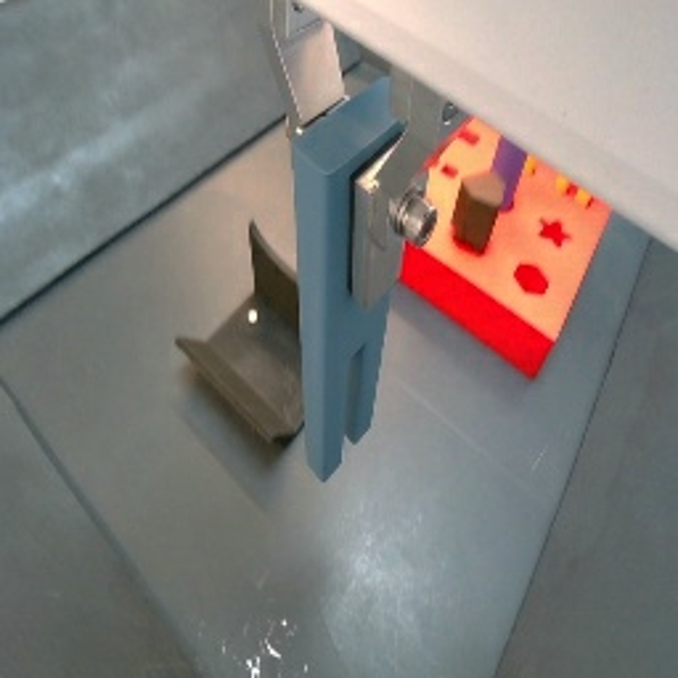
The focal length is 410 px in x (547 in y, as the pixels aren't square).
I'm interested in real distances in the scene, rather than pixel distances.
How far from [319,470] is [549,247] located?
0.339 m

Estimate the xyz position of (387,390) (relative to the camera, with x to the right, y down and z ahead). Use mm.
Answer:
(55, 38, 402)

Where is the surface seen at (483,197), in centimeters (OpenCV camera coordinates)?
(14.4, -10.0, 38.9)

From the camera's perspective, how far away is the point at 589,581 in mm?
291

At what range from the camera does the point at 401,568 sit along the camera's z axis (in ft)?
1.067

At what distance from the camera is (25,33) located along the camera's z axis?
1.437 ft

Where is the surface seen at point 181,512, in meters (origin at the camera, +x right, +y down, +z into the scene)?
(-0.123, 0.107, 0.337)

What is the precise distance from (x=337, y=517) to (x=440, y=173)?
0.325m

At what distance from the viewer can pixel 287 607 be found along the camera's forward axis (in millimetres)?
308

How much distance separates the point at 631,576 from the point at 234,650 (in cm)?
27.7

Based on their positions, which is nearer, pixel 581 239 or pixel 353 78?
pixel 581 239

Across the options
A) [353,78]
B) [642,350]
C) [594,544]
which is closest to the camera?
[594,544]

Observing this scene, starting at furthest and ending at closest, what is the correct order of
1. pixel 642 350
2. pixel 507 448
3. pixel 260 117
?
pixel 260 117 > pixel 642 350 > pixel 507 448

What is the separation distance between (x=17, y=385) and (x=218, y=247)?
0.223m

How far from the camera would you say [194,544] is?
0.326 m

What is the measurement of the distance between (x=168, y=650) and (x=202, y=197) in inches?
15.33

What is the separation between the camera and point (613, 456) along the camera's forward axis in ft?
1.139

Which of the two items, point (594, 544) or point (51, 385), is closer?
point (594, 544)

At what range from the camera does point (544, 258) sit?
0.429 metres

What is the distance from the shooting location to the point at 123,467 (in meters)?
0.353

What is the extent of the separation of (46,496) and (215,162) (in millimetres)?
364

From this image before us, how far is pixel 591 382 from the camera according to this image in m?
0.419

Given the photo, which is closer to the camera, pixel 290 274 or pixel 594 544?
pixel 594 544
